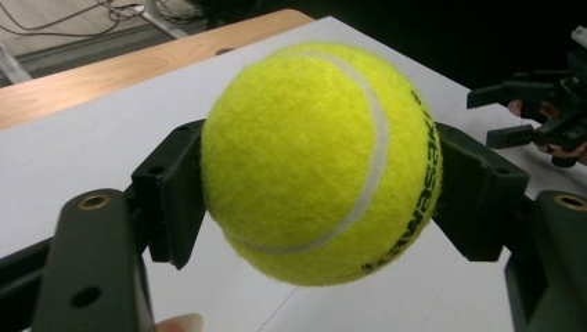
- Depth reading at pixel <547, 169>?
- About 402 millimeters.
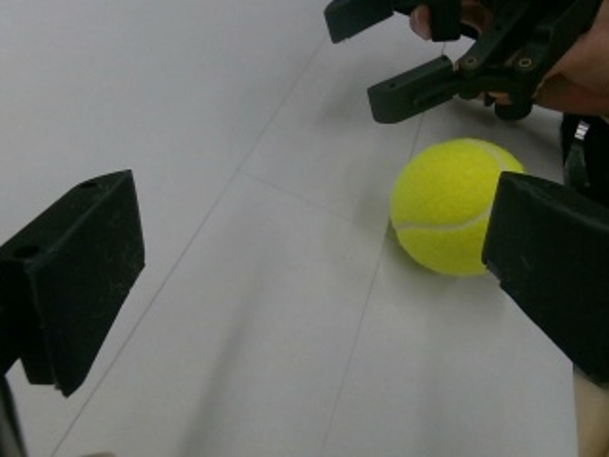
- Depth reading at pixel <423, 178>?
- About 195 millimeters.
